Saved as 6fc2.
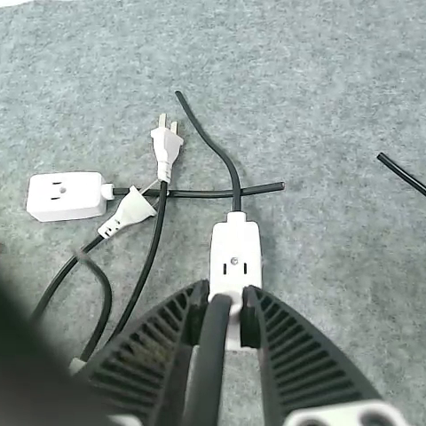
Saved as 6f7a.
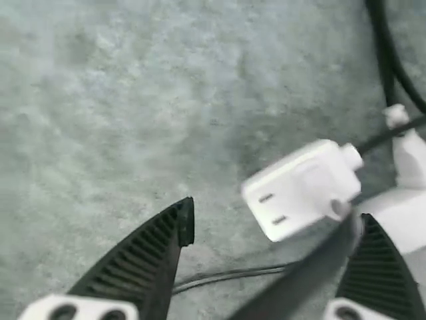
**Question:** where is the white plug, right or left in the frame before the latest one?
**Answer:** left

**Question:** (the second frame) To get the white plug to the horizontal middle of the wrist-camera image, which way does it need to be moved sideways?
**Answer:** left

